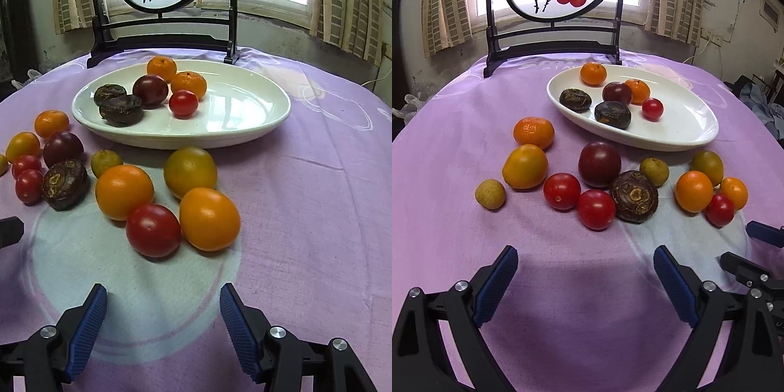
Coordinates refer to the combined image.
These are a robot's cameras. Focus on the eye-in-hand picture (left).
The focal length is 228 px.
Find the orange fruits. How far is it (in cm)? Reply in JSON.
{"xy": [209, 219], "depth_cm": 12.1}
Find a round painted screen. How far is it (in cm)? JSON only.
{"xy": [163, 34], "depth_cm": 39.4}
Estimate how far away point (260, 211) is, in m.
0.154
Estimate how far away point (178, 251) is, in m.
0.141
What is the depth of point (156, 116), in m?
0.229
